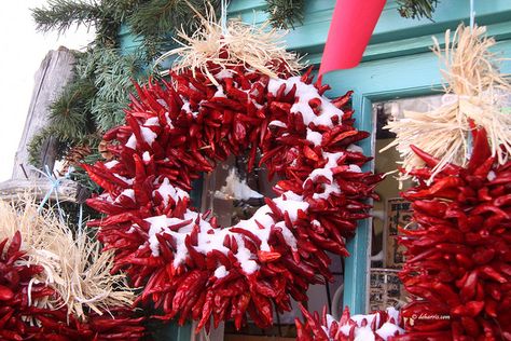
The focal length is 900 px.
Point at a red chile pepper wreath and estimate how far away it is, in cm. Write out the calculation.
Location: (253, 243)
Edge pixels: (115, 258), (355, 128)
Apparent span = √((355 - 115)² + (258 - 128)²) = 273 px
True span ≈ 38.9 cm
Distance from the camera = focal length · true span / apparent span = 900 · 38.9 / 273 = 128.2 cm
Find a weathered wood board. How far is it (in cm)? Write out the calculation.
Location: (40, 107)
Edge pixels: (22, 178), (61, 46)
Apparent span = √((61 - 22)² + (178 - 46)²) = 138 px
True span ≈ 26.2 cm
Distance from the camera = focal length · true span / apparent span = 900 · 26.2 / 138 = 170.9 cm
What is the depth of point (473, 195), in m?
1.065
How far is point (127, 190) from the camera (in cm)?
131.9
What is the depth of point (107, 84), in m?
1.555
